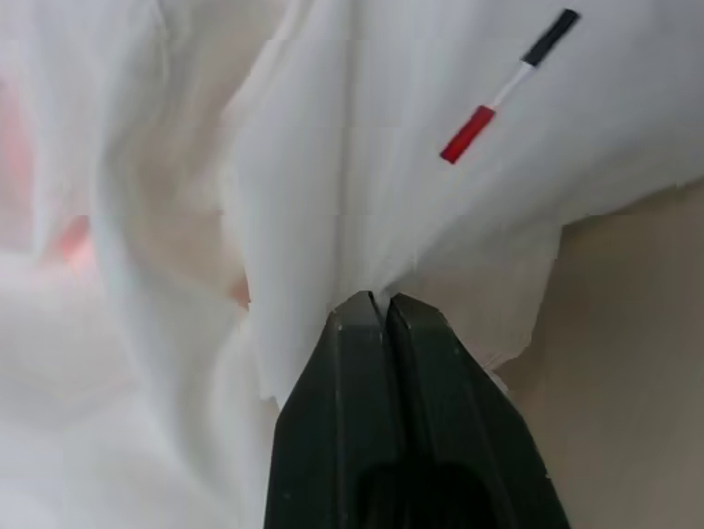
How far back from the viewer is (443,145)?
99 mm

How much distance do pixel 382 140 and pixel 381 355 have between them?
0.154 feet

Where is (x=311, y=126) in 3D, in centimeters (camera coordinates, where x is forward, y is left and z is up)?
(10.4, 0.8, 2.6)

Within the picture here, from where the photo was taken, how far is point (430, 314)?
81 mm

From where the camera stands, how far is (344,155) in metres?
0.10

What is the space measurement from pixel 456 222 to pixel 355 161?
0.02m

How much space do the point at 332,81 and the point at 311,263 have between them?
3.6 centimetres

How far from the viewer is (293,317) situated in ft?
0.33

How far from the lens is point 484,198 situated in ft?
0.32

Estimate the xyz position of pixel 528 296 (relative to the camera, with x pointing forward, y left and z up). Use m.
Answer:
(0.105, -0.034, -0.006)

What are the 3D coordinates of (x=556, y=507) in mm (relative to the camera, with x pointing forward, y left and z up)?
(59, -22, -27)

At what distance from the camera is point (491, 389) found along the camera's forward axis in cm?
6.8

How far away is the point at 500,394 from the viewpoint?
69 millimetres

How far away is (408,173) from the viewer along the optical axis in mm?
100

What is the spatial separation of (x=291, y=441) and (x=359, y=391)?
0.01 metres

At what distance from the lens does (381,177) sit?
101 mm

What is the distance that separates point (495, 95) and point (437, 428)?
62mm
